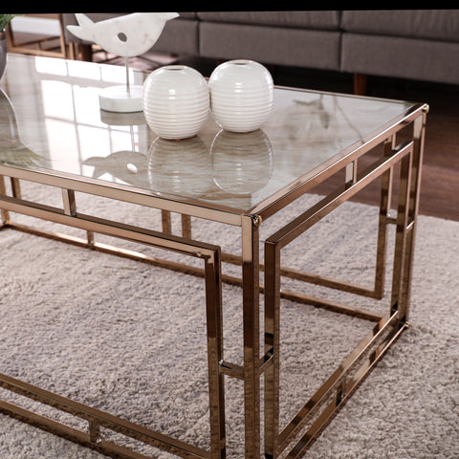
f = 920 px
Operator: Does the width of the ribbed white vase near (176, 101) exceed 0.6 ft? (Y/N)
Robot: N.
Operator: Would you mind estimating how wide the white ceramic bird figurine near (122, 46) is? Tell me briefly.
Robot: The true width of the white ceramic bird figurine near (122, 46) is 0.7 ft.
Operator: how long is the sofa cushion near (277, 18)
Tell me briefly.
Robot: Measured along its longest side, the sofa cushion near (277, 18) is about 1.9 ft.
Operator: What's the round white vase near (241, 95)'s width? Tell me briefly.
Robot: The real-world width of the round white vase near (241, 95) is close to 0.4 ft.
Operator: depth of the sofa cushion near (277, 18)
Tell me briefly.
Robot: Measured from the camera, the sofa cushion near (277, 18) is 12.3 ft away.
